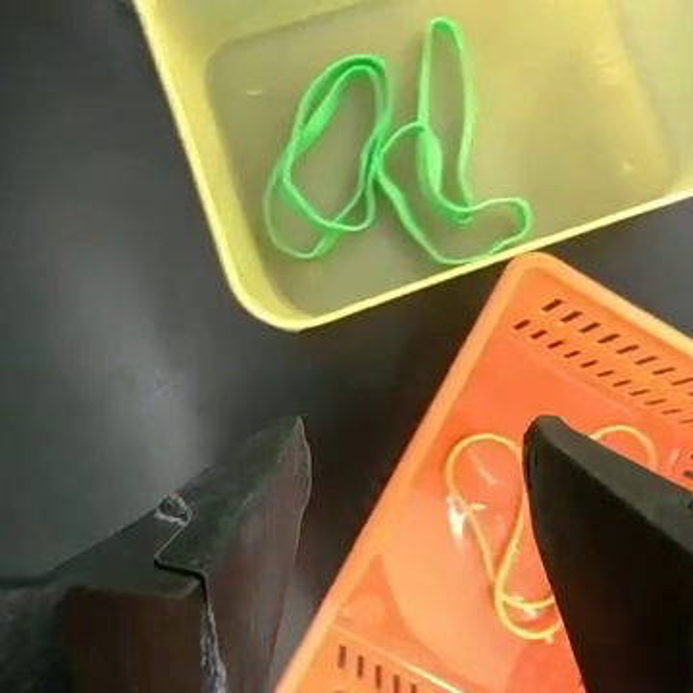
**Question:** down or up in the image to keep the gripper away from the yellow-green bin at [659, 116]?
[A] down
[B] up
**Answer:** A

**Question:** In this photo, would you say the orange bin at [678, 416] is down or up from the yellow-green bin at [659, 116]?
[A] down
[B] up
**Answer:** A

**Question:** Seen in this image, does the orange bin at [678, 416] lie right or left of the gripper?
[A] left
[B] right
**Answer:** B

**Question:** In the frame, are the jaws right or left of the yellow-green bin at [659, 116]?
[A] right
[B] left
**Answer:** B

